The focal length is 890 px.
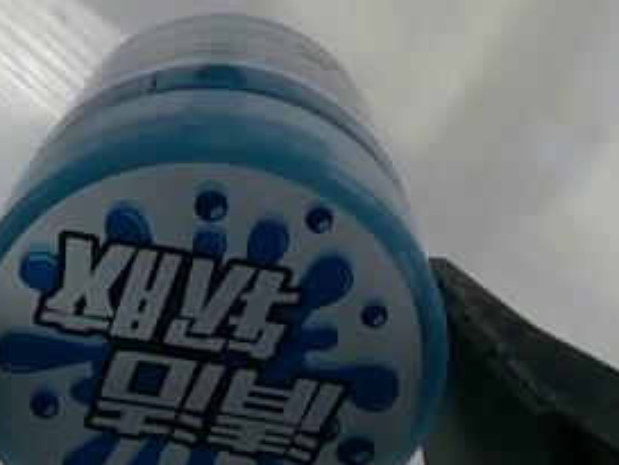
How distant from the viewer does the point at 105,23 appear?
0.33m

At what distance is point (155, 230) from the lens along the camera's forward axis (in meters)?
0.10

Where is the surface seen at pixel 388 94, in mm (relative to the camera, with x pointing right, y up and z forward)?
(31, 55, 353)

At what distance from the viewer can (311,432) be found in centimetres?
11.3

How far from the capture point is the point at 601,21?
0.37 meters

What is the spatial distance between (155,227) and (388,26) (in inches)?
10.48

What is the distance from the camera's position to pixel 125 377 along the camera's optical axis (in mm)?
108

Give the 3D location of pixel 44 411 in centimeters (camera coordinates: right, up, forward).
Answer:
(-3.3, -2.2, 11.0)

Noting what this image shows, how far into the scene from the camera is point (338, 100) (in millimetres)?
128

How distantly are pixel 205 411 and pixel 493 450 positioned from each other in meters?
0.04

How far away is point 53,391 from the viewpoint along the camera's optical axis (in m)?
0.11

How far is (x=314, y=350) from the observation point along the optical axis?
0.11 m

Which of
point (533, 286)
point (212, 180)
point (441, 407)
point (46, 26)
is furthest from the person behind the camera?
point (533, 286)

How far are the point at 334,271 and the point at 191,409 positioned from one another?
25mm

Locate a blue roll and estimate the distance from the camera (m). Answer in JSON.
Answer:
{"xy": [202, 298], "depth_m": 0.104}

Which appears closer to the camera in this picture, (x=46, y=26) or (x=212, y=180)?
(x=212, y=180)

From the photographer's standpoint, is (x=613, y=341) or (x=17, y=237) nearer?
(x=17, y=237)

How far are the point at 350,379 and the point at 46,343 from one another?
1.45 inches
